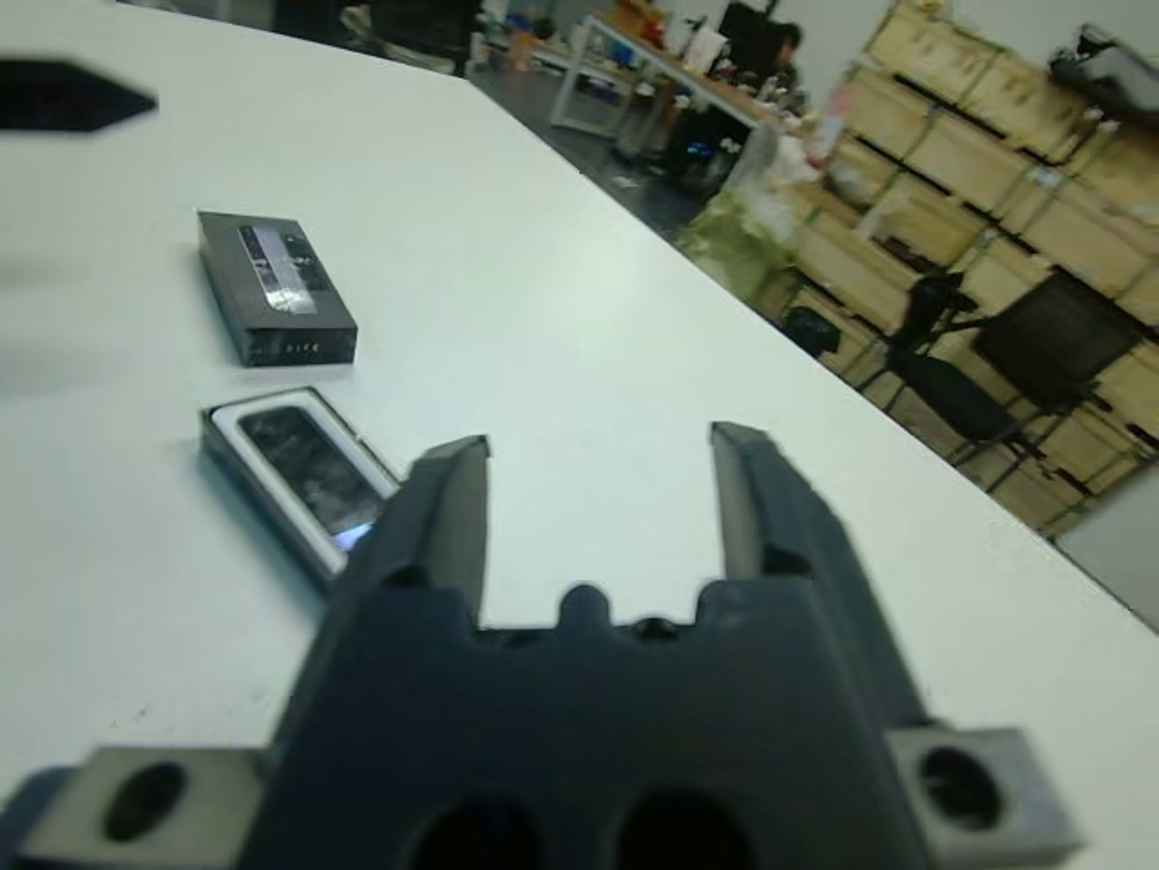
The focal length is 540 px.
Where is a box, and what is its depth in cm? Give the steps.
Pixel: (287, 318)
Edge pixels: (221, 309), (324, 267)
Apparent size = √((324 − 221)² + (309 − 267)²) = 111 px
Actual size ≈ 6.0 cm
Depth = focal length × actual size ÷ apparent size = 540 × 6.0 ÷ 111 = 29.2 cm
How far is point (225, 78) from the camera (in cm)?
49.5
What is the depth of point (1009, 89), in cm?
214.2
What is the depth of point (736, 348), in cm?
54.9
